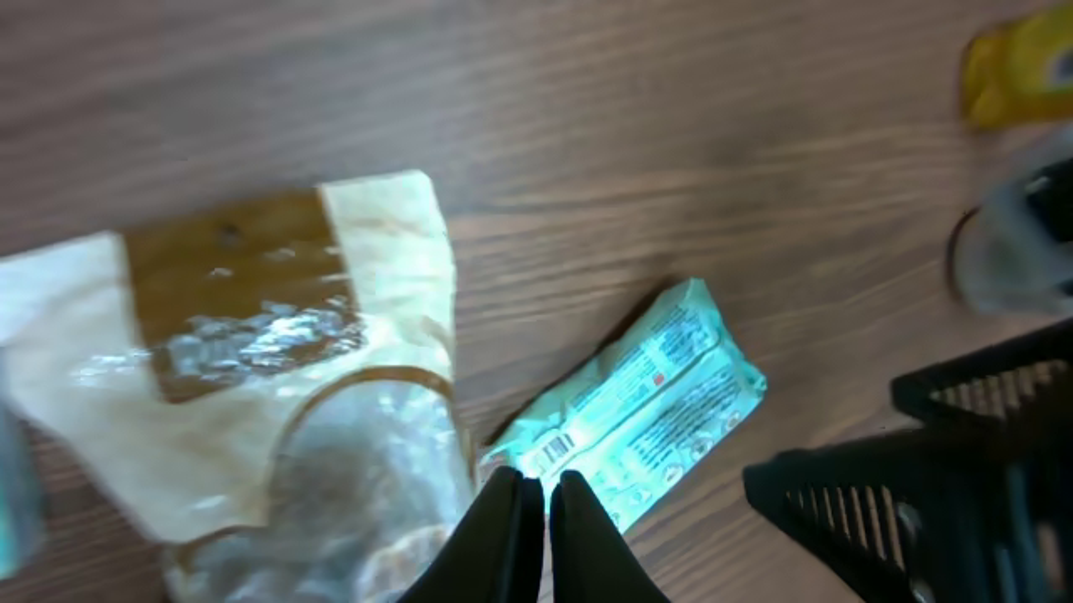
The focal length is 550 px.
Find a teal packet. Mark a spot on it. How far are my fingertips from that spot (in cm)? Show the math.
Where the fingertips would meet: at (532, 495), depth ≈ 9.5 cm
Teal packet: at (627, 424), depth ≈ 24.2 cm
Forward = object depth - fingertip depth = 24.2 - 9.5 = 14.7 cm
Right of the fingertips ≈ 4.1 cm
Down from the fingertips ≈ 2.0 cm
Distance = √(forward² + right² + down²) = √(14.7² + 4.1² + 2.0²) = 15.4 cm
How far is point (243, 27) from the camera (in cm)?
19.7
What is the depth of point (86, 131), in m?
0.184
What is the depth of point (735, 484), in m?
0.294
